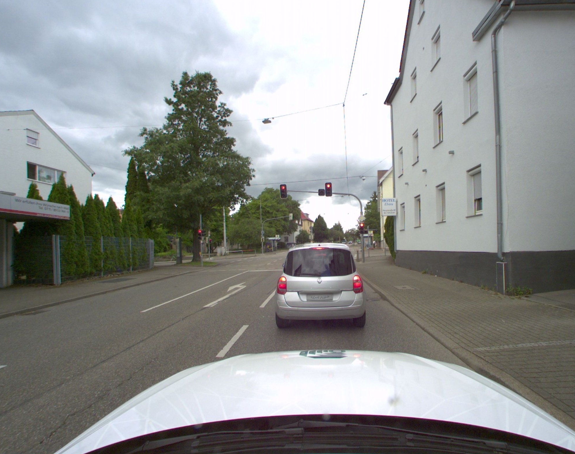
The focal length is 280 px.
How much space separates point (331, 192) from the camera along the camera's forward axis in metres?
21.3

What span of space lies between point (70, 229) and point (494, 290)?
55.0 feet

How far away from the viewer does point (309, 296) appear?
4.74m

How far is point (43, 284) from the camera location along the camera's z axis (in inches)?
525

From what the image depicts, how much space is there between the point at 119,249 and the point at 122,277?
1727 mm

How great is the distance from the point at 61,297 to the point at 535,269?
14.3 m

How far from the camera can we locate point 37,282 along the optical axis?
43.5 feet

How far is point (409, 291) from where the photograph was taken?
776 centimetres

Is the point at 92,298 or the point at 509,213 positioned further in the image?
the point at 92,298

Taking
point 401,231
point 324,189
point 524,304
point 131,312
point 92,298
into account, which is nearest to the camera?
point 524,304

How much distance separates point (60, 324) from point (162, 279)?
8.97 m

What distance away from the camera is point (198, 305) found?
751 cm

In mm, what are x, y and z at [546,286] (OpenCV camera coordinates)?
(6385, 1424, 6181)

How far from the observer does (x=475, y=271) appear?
306 inches

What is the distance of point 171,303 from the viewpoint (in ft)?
26.8

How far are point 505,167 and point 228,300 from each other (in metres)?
8.06

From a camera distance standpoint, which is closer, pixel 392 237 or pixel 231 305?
pixel 231 305

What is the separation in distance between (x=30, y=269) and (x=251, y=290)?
34.4 feet

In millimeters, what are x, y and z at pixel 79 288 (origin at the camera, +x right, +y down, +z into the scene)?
(-8395, 2516, 12504)

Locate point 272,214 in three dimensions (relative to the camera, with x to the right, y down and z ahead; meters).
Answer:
(-2.98, -2.62, 63.90)

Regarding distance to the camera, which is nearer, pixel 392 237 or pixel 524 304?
pixel 524 304

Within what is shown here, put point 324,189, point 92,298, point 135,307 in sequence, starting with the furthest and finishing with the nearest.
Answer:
point 324,189 → point 92,298 → point 135,307

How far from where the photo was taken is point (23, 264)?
44.2 ft
